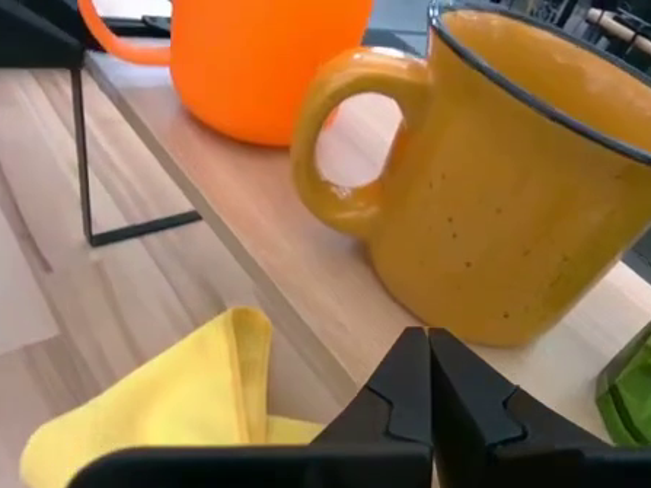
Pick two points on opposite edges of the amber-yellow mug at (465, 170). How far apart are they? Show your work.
Physical size: about 12.8 cm
Edges: (370, 254), (602, 52)
Size in pixels = sqrt((602 - 370)^2 + (254 - 52)^2) = 308 px
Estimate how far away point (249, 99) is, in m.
0.210
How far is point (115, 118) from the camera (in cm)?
44.7
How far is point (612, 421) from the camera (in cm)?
18.2
